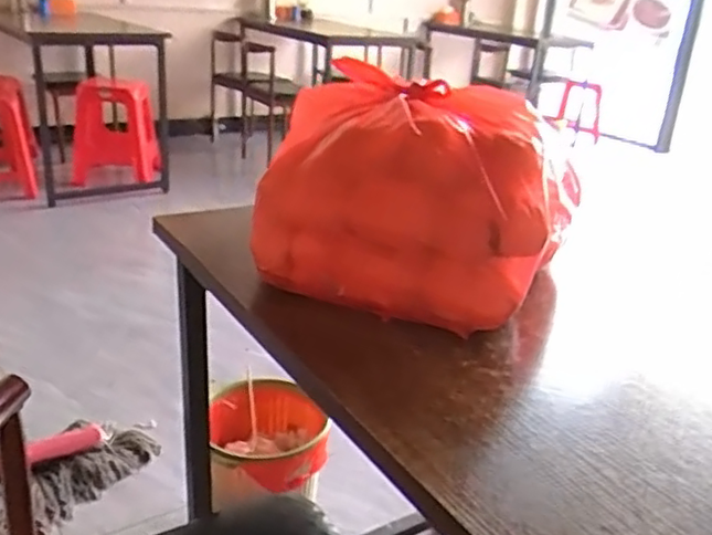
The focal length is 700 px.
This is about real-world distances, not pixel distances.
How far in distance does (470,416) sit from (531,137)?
306 millimetres

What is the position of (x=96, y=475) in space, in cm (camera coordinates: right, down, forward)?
(-56.7, 45.4, 154.0)

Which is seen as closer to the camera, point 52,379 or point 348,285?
point 348,285

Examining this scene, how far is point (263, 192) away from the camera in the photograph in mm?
762

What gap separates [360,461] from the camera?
5.151 ft

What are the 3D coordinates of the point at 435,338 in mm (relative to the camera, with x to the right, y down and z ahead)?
(76, 68, 669)

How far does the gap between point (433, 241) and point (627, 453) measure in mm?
262

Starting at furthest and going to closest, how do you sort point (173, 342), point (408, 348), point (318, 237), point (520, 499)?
point (173, 342) → point (318, 237) → point (408, 348) → point (520, 499)

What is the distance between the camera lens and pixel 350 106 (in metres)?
0.828

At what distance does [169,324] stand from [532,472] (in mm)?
2030

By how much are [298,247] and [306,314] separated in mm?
76

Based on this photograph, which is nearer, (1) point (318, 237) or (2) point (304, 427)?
(1) point (318, 237)

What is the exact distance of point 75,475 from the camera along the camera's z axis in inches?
59.99

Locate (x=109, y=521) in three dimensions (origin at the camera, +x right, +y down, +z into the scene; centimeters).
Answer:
(-51.7, 53.2, 148.1)

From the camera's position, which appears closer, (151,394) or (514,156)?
(514,156)

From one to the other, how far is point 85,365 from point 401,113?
1.527 metres

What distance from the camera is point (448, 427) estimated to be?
53.8 centimetres

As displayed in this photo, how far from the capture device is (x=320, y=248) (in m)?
0.722

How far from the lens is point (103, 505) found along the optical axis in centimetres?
151.2

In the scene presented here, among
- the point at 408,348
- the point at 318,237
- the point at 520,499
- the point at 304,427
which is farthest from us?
the point at 304,427

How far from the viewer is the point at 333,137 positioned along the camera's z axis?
2.462ft

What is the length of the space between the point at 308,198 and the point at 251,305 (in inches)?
5.04

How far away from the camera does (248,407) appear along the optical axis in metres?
1.405
